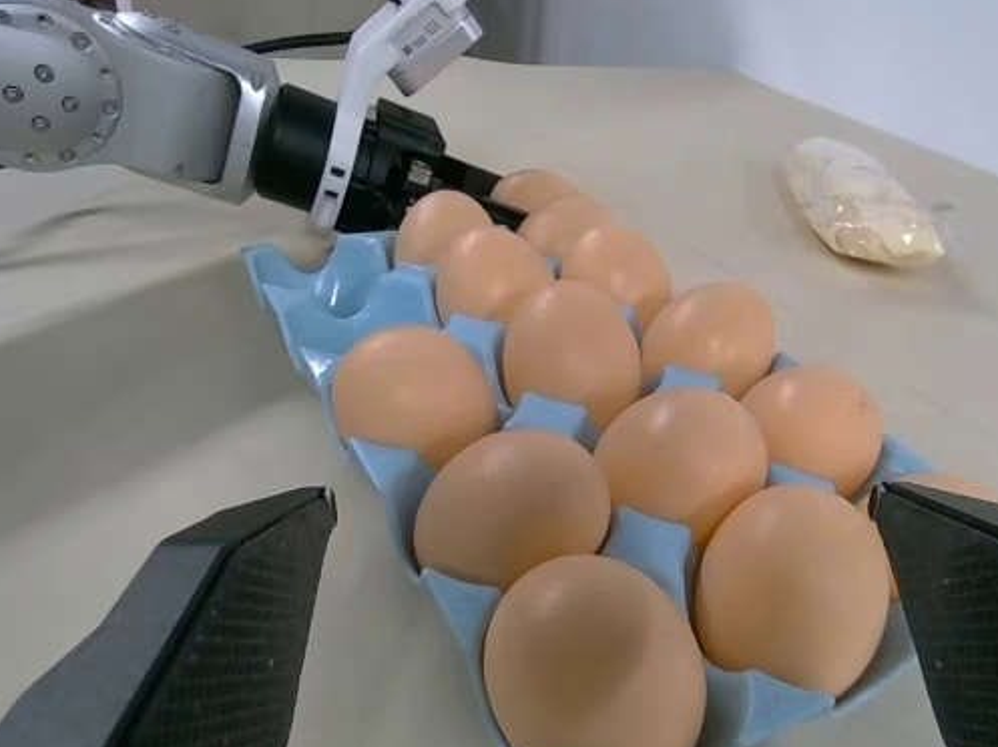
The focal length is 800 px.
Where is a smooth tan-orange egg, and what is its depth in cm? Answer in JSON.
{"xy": [410, 390], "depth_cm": 20.4}
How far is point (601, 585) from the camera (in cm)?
15.3
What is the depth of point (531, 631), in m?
0.15
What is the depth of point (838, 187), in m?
0.45
